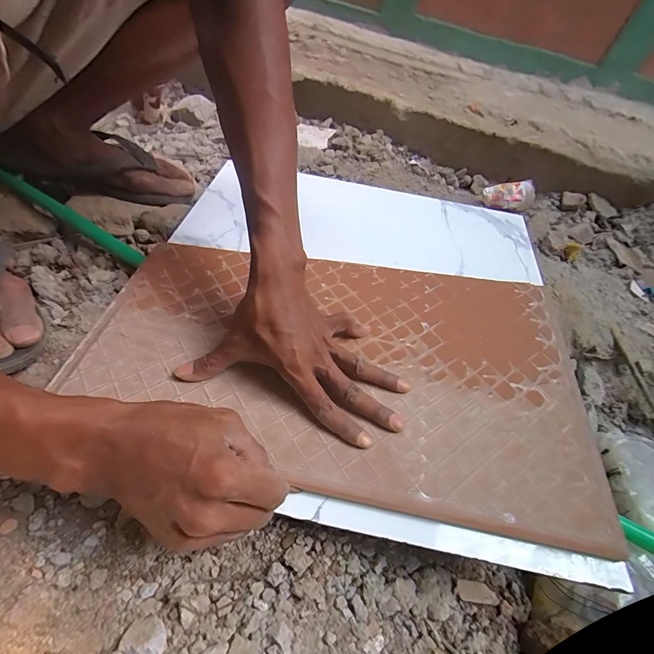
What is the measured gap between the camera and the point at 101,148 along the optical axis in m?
0.464

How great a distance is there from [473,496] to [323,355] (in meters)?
0.169

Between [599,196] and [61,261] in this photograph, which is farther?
[599,196]

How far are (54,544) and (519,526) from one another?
35.8 cm

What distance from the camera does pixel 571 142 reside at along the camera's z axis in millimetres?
1522

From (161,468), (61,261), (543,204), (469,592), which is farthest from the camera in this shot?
(543,204)

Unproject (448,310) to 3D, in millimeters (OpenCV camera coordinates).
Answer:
(143, -19, 399)

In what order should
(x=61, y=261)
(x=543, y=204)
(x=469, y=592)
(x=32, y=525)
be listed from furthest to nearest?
1. (x=543, y=204)
2. (x=61, y=261)
3. (x=469, y=592)
4. (x=32, y=525)

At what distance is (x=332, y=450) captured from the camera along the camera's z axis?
0.952ft

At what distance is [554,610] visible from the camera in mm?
339

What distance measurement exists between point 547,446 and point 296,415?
0.229m

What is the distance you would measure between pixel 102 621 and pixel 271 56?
431 millimetres

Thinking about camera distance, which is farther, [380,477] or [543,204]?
[543,204]

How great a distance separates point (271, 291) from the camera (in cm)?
28.5

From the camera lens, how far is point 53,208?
43.9 centimetres

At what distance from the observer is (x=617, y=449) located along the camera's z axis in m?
0.375

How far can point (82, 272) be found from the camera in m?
0.421

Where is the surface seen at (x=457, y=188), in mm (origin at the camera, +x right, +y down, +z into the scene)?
(307, -325, 803)

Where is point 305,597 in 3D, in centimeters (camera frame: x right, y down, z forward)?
(-1.7, 21.1, 26.6)

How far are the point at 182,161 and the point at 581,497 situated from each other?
29.71 inches

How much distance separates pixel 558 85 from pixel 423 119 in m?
1.636

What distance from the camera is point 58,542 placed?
259mm

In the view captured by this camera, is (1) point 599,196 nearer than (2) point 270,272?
No
